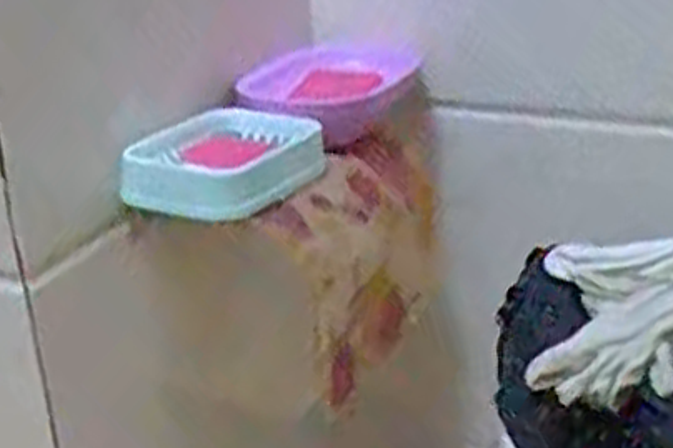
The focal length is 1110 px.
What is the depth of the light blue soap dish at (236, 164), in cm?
68.8
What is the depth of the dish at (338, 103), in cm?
80.4
